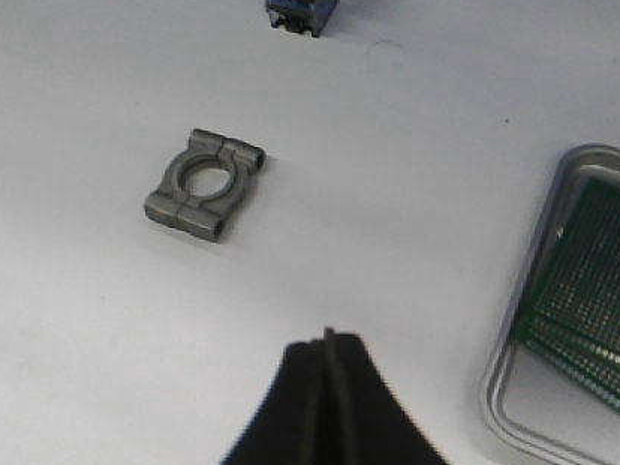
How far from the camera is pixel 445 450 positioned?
0.285 m

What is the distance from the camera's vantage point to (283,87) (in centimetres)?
38.9

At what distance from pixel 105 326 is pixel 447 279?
15.0cm

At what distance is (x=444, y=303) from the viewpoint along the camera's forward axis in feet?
1.037

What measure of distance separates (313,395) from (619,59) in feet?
1.123

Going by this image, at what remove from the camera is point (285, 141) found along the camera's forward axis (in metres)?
0.370

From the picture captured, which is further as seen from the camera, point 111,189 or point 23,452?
point 111,189

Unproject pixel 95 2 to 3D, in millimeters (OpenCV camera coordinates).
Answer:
(-129, -138, 439)

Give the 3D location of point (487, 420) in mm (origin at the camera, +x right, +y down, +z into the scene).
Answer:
(67, 71, 284)

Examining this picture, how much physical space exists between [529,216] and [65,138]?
0.773ft

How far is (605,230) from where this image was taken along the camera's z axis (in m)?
0.323

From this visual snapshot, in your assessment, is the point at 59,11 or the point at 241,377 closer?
the point at 241,377

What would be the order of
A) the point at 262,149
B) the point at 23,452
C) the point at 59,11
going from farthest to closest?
the point at 59,11, the point at 262,149, the point at 23,452

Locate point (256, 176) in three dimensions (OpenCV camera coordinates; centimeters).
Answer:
(-2.6, -2.8, 35.9)

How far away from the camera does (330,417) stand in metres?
0.091

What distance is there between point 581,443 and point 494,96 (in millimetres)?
174

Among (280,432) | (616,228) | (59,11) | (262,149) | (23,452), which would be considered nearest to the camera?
(280,432)

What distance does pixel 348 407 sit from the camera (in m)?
0.091

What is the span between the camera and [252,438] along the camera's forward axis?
0.086m

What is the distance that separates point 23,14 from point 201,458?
0.293 m

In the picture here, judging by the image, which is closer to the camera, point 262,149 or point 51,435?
point 51,435

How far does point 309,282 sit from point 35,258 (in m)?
0.129

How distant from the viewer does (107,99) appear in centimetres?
39.6
